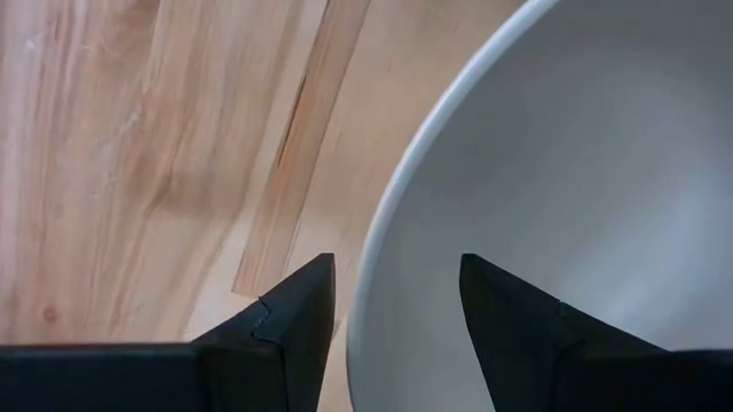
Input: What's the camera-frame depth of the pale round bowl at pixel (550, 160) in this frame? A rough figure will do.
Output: Roughly 0.13 m.
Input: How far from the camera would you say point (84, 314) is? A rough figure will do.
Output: Roughly 0.13 m.
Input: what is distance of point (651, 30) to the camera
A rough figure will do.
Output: Roughly 0.11 m.
